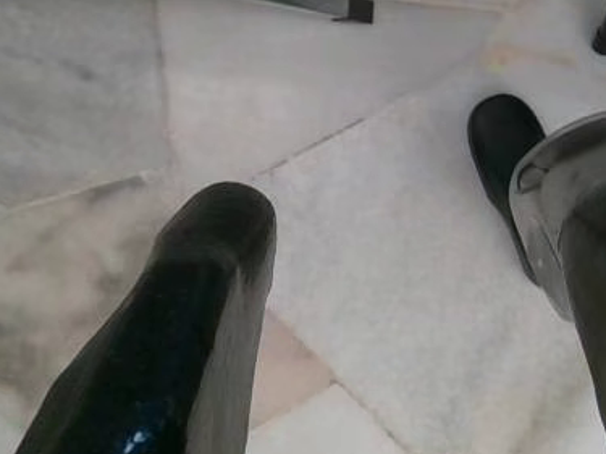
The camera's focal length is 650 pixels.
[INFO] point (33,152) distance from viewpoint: 24.5 in
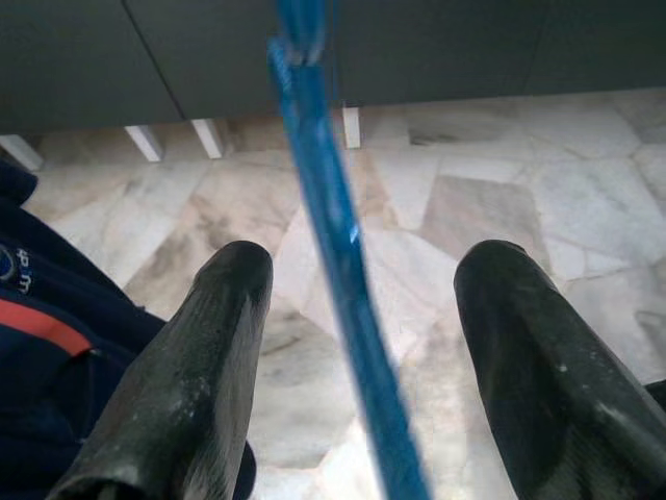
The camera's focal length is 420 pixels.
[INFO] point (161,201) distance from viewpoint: 37.1 in
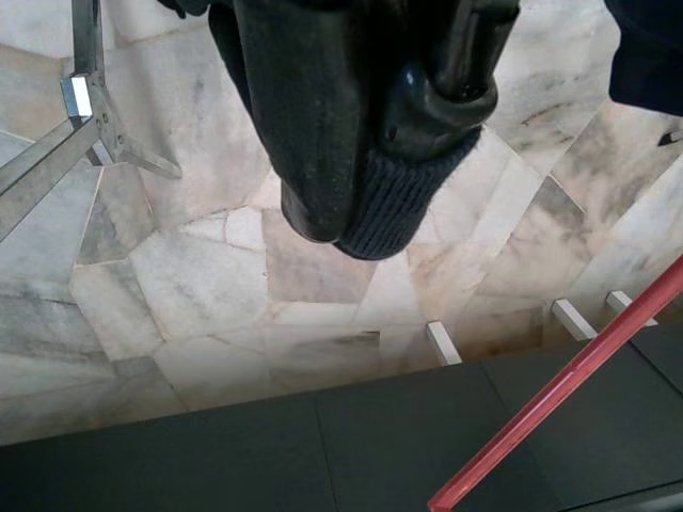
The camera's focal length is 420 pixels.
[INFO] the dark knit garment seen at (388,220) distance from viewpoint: 2.9 in
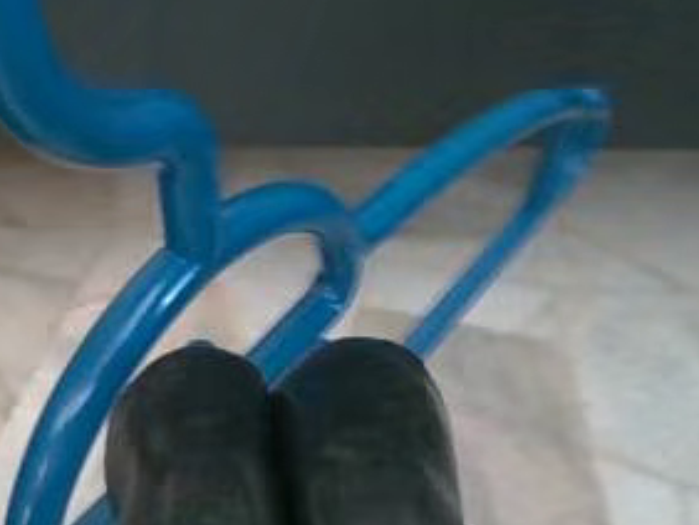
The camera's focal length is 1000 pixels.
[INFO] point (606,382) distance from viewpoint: 36.0 in
